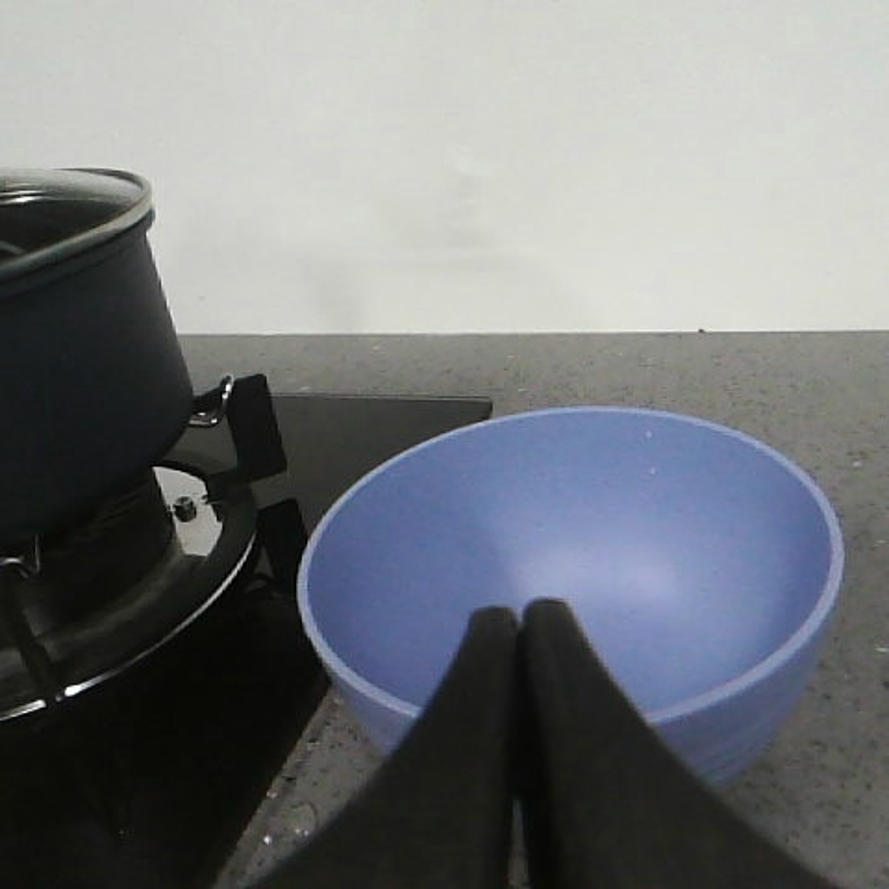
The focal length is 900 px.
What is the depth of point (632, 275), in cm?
55.9
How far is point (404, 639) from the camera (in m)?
0.272
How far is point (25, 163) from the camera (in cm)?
61.4
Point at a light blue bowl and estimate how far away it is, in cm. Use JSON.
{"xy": [689, 545], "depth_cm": 30.5}
